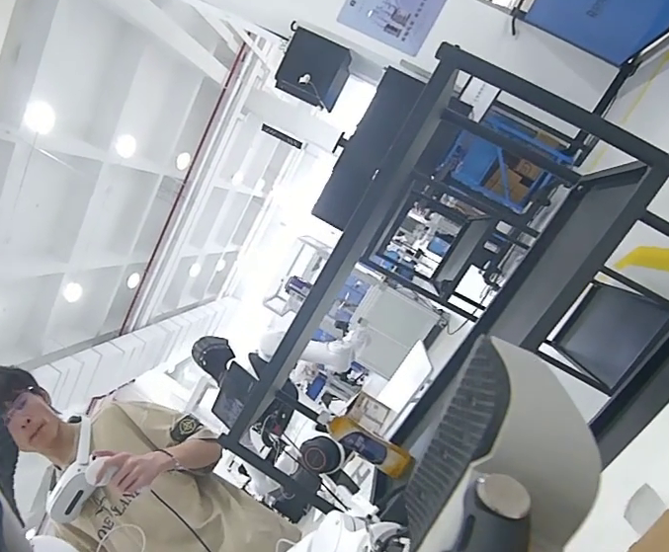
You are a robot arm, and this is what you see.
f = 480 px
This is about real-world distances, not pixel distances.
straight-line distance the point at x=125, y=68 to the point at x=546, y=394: 537.7 cm.
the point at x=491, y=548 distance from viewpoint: 6.6 cm.
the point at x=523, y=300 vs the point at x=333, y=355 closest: The point at x=523, y=300.
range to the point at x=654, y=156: 71.9 cm.
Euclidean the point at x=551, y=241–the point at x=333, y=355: 94.5 cm.
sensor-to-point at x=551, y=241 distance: 98.0 cm.
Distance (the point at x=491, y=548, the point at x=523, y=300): 90.6 cm.
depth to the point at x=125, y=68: 459.0 cm.
